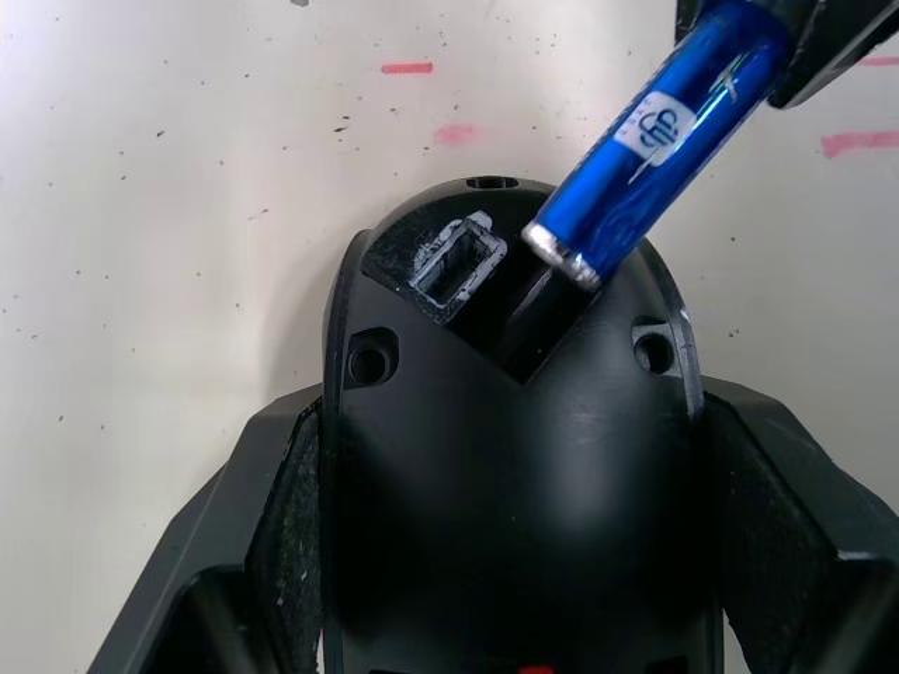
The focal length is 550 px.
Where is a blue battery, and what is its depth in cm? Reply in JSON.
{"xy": [725, 66], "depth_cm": 6.8}
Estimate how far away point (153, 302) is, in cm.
11.0
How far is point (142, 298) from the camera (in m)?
0.110
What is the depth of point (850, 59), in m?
0.065
